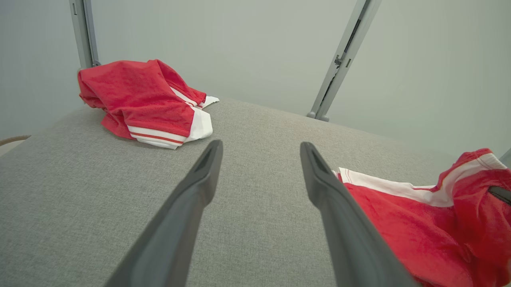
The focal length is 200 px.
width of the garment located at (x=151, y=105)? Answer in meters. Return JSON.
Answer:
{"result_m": 0.122}
